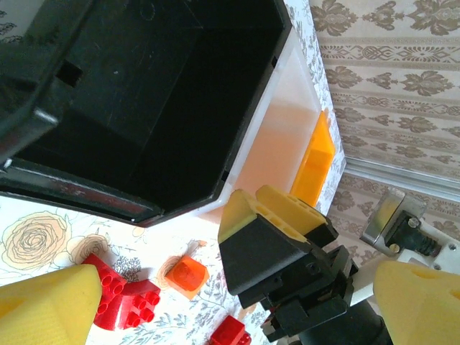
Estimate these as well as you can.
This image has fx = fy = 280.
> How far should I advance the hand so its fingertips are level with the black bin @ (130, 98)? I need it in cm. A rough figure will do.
13 centimeters.
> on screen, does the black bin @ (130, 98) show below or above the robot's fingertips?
The black bin @ (130, 98) appears above the robot's fingertips in the image.
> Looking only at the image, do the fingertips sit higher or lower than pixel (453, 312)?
The fingertips are higher in the image.
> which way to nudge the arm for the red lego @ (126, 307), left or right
That's left.
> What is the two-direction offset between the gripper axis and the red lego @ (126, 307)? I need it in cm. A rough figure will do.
Aligning the claw with the red lego @ (126, 307) in the gripper frame takes 9 centimeters left and 13 centimeters down.
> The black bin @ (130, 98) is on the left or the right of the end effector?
The answer is left.
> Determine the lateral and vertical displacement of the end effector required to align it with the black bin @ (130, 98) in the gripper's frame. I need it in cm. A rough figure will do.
It's 8 centimeters left and 3 centimeters up in the gripper's frame.
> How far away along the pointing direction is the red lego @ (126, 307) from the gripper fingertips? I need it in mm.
Estimated 89 millimeters.
